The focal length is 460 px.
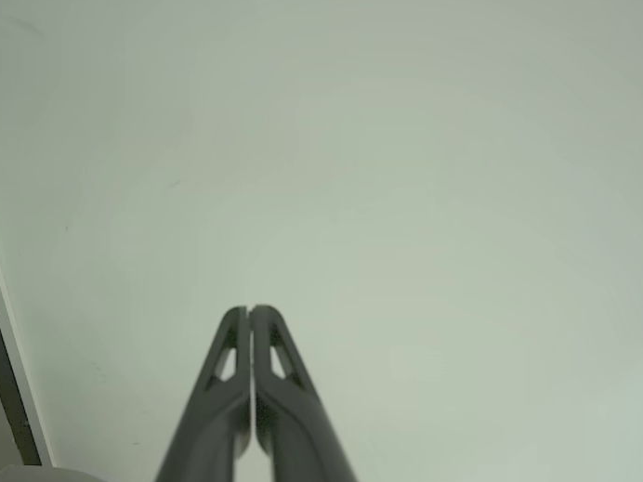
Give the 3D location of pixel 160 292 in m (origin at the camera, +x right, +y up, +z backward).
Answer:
(-0.269, -0.085, -0.729)

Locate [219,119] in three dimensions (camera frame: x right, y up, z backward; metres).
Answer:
(-0.142, 0.170, -0.634)

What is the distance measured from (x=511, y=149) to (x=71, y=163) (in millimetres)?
635

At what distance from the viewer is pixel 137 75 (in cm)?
59.7

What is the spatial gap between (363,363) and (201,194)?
1.383 ft

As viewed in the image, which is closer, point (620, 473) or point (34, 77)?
point (34, 77)

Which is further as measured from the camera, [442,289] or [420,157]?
[442,289]

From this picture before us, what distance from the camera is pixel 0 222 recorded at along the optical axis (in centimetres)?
64.8

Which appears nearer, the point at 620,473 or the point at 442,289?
the point at 442,289

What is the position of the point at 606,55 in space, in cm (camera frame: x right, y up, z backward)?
(36.6, 24.0, -66.8)

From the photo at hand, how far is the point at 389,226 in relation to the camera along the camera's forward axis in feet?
2.397

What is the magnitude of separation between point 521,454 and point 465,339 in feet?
1.108

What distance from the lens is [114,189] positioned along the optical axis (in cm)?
65.2

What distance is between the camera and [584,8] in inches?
25.23

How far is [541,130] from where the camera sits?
699 millimetres

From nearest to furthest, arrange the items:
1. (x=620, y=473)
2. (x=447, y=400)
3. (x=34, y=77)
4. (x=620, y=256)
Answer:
(x=34, y=77), (x=620, y=256), (x=447, y=400), (x=620, y=473)

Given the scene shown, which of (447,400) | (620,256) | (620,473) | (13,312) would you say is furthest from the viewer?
(620,473)

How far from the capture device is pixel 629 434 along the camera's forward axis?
0.966 metres

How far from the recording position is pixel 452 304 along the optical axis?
0.799 metres

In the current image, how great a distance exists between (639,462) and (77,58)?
50.71 inches

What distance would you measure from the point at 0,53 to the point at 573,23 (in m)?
0.747

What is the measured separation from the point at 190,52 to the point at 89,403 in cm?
66.9

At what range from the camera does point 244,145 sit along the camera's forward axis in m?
0.653
